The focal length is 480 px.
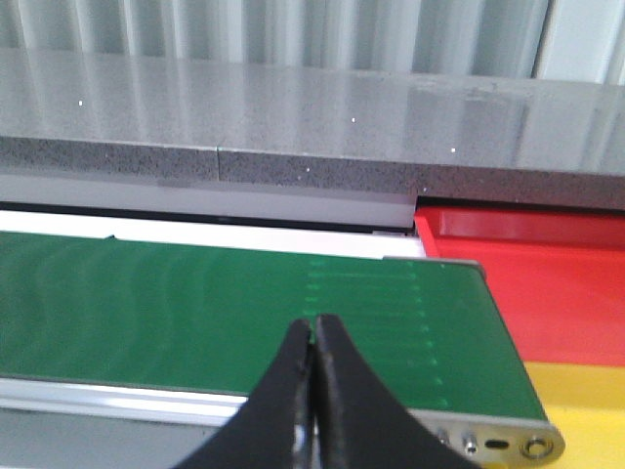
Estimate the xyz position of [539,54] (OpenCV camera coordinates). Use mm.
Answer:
(449, -330, 947)

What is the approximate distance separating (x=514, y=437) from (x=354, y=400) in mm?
201

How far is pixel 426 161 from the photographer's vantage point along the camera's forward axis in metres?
0.512

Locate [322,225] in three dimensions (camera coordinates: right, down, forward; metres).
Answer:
(0.016, 0.002, 0.574)

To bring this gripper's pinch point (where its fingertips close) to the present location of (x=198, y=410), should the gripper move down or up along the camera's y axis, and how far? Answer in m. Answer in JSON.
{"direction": "down", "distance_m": 0.066}

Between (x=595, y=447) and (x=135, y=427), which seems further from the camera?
(x=595, y=447)

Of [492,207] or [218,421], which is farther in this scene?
[492,207]

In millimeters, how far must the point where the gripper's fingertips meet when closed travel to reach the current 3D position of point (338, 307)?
202

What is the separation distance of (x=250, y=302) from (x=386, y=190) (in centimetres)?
25.5

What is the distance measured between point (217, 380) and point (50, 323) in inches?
4.54

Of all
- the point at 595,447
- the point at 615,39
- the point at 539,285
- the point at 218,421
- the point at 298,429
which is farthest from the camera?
the point at 615,39

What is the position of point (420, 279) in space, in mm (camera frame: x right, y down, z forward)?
(81, 41, 350)

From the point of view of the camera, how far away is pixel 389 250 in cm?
53.0

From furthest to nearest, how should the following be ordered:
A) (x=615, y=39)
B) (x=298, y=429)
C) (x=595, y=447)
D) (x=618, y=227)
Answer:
(x=615, y=39) → (x=618, y=227) → (x=595, y=447) → (x=298, y=429)

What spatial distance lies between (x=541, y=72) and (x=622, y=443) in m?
0.817

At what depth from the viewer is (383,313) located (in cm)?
31.4

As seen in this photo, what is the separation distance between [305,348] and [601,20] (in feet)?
3.458

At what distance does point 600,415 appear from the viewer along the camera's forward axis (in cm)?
33.0

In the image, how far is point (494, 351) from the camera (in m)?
0.286

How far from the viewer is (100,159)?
0.533 metres

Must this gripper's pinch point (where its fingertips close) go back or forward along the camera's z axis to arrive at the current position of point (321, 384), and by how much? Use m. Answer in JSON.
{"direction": "back", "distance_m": 0.025}

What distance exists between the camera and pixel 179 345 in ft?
0.921

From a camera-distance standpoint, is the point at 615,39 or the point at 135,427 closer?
the point at 135,427

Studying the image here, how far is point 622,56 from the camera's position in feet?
3.050

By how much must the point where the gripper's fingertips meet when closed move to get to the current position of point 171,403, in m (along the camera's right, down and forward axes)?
(-0.075, 0.061, 0.135)

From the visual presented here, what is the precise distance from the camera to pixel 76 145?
527 millimetres

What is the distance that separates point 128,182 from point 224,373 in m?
0.361
